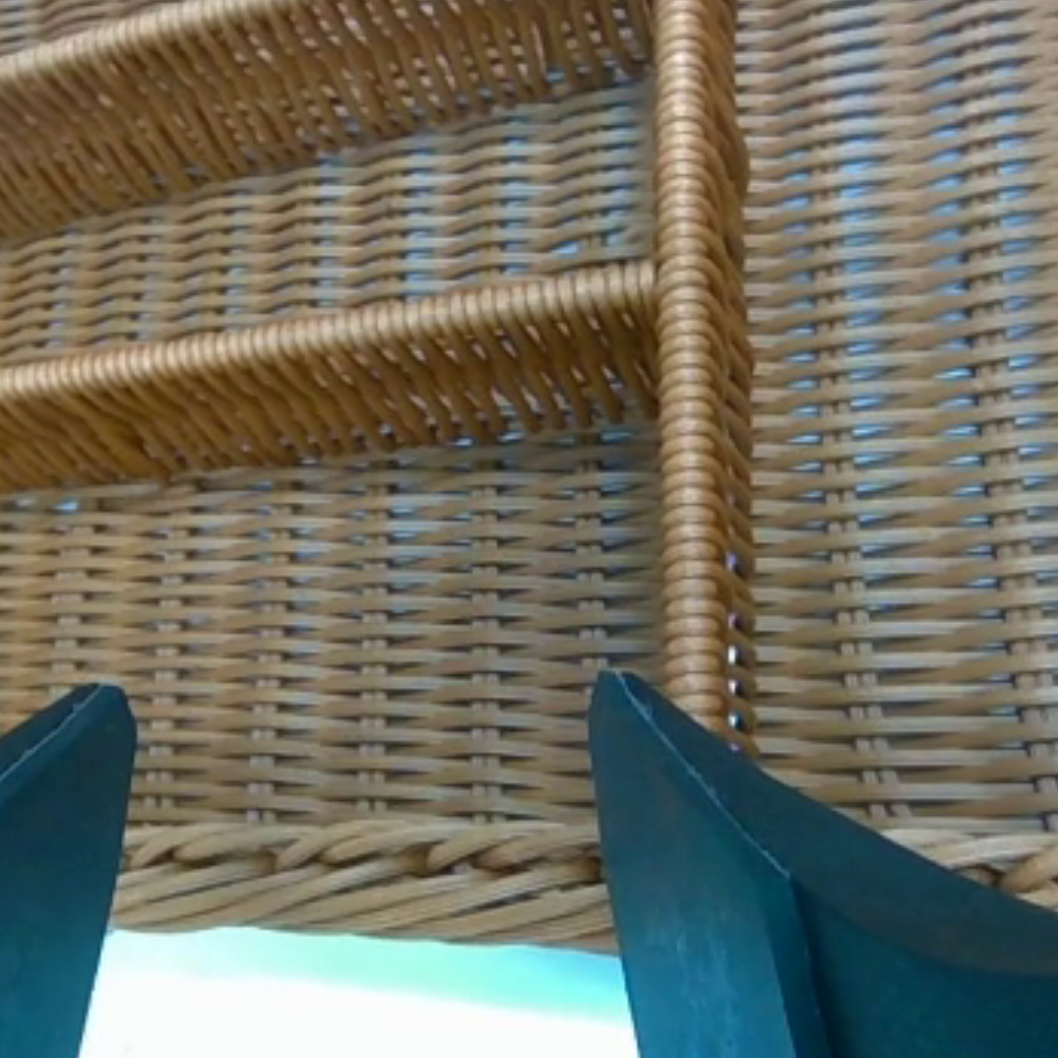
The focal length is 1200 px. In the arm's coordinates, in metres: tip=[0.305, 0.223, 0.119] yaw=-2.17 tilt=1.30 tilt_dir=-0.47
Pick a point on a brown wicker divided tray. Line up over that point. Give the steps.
Brown wicker divided tray: at (336, 876)
Where the gripper would land: (579, 825)
Gap right in the picture ≈ -0.024 m
Gap up in the picture ≈ -0.015 m
Picture right, in the arm's axes = (cos(yaw), sin(yaw)) = (cos(-2.17), sin(-2.17)) = (-0.564, -0.826)
Picture up, in the arm's axes = (-sin(yaw), cos(yaw)) = (0.826, -0.564)
Move = gap right × picture right + gap up × picture up = -0.024 × (-0.564, -0.826) + (-0.015) × (0.826, -0.564) = (0.001, 0.028) m
Goal = tip + move = (0.305, 0.223) + (0.001, 0.028) = (0.306, 0.251) m
Length of the move = √(0.001² + 0.028²) = 0.028 m
Lined up before moving (within 0.02 m)? 0.028 ≥ 0.02, so no
